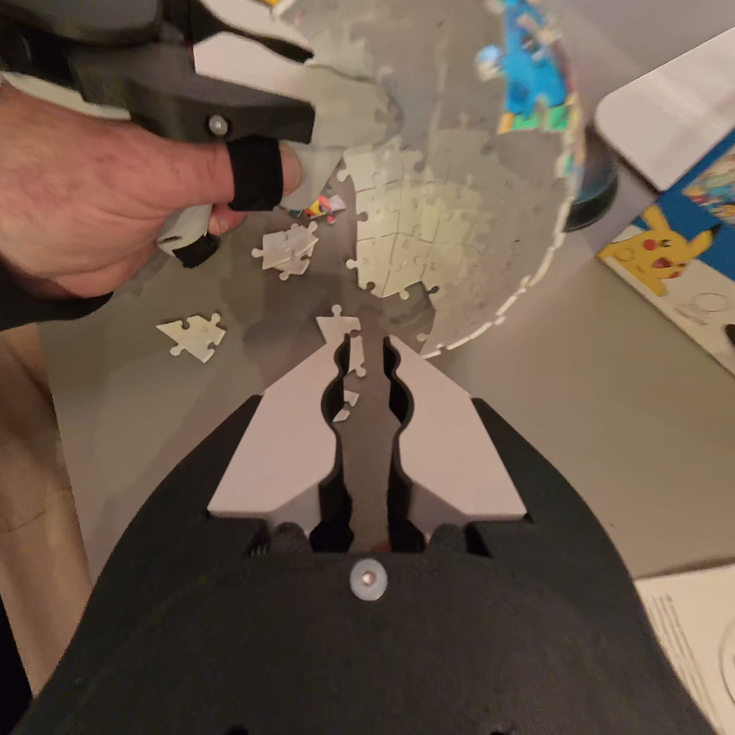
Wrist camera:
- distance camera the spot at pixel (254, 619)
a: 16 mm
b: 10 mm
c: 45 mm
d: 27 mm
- c: 45 mm
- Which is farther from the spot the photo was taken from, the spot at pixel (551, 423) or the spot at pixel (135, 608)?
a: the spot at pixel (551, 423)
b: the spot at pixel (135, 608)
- a: the spot at pixel (551, 423)
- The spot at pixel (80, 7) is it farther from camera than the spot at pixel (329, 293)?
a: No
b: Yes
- a: No
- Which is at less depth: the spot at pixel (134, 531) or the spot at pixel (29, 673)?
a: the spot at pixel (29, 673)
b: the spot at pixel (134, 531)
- b: the spot at pixel (134, 531)
